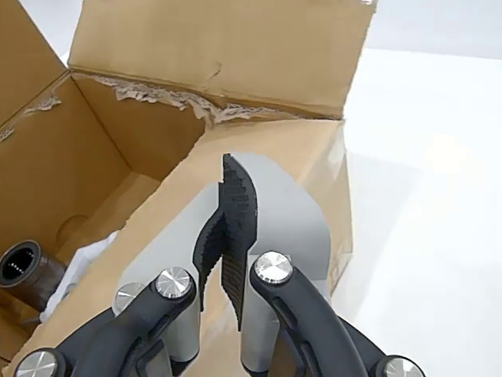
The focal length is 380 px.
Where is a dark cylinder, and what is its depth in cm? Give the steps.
Location: (28, 274)
Endpoints: (3, 255), (55, 289)
Size in the image = sqrt((55 - 3)**2 + (289 - 255)**2) = 62 px
True size ~ 6.0 cm
Distance from the camera = focal length * true size / size in the image = 380 * 6.0 / 62 = 36.8 cm
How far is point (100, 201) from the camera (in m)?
0.456
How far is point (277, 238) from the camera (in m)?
0.094
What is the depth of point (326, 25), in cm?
24.6
